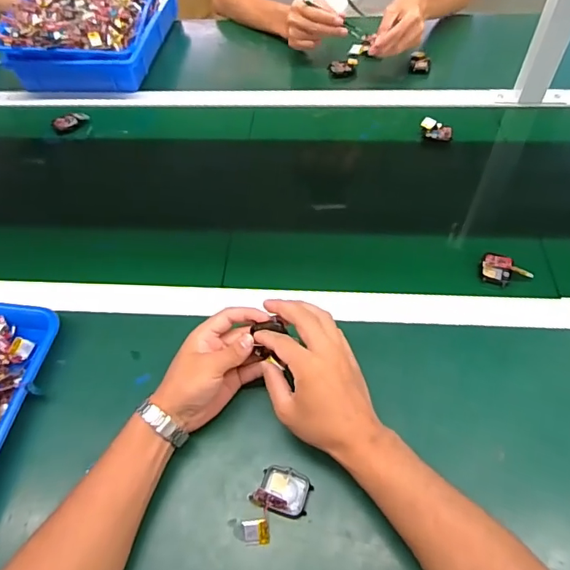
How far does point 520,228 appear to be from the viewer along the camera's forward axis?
88.5 centimetres

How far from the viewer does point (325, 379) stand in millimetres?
396

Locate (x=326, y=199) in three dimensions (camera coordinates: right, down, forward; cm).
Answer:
(11.9, -24.5, 133.0)

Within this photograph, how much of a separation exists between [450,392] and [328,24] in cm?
65.1

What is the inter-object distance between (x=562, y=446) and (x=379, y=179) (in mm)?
916

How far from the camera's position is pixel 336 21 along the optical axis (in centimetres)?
79.8

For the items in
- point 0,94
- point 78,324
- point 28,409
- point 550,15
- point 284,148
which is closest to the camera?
point 28,409

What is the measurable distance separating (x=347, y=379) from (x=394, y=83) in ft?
2.104

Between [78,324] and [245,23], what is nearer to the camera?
[78,324]

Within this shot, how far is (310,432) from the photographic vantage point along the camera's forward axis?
397mm

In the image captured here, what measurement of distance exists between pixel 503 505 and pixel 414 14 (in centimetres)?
72.8

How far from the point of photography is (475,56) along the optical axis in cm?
97.1

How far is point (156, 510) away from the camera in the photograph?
0.424 meters

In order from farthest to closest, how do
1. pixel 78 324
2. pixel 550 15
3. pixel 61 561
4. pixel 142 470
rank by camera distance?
pixel 550 15, pixel 78 324, pixel 142 470, pixel 61 561

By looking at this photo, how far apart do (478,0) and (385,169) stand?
1.765 metres

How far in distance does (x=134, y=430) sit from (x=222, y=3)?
0.913 meters

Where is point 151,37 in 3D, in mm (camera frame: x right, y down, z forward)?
(-247, -458, 862)

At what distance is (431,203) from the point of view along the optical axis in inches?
46.24

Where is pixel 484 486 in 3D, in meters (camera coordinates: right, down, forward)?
(0.187, 0.188, 0.435)

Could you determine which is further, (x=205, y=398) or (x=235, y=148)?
(x=235, y=148)

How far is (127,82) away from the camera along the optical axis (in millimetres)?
808

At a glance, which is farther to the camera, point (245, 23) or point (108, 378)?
point (245, 23)

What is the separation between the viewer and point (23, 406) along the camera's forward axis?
1.560 feet
